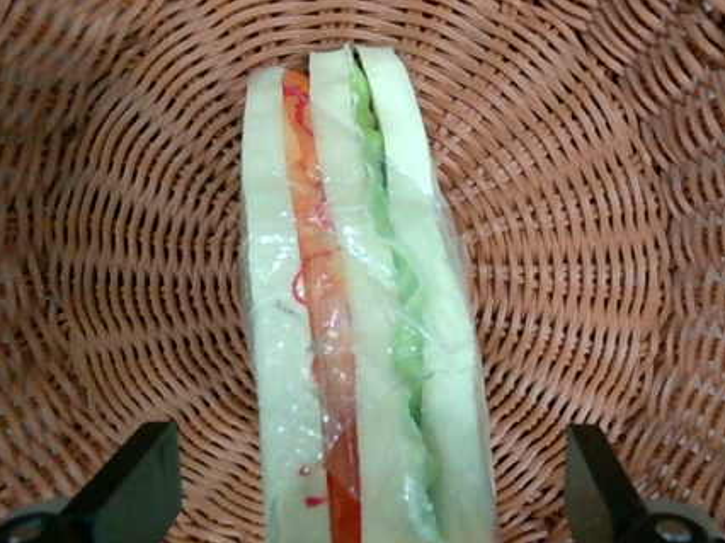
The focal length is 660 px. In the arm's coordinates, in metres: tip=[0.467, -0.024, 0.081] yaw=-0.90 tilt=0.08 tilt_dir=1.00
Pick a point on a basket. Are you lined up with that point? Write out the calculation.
Basket: pixel (696, 148)
Spot straight below the gripper: (377, 438)
Gap right in the image: about 0.097 m
Gap up in the image: about 0.070 m
Image right, in the arm's axes = (cos(yaw), sin(yaw)) = (cos(-0.90), sin(-0.90)) = (0.622, -0.783)
Image up, in the arm's axes = (-sin(yaw), cos(yaw)) = (0.783, 0.622)
Move = gap right * image right + gap up * image up = 0.097 * (0.622, -0.783) + 0.070 * (0.783, 0.622) = (0.115, -0.032) m
New position = tip + move = (0.467, -0.024) + (0.115, -0.032) = (0.582, -0.056) m
Length of the move = sqrt(0.115^2 + (-0.032)^2) = 0.119 m
Lined up (within 0.02 m)? 0.119 >= 0.02, so no
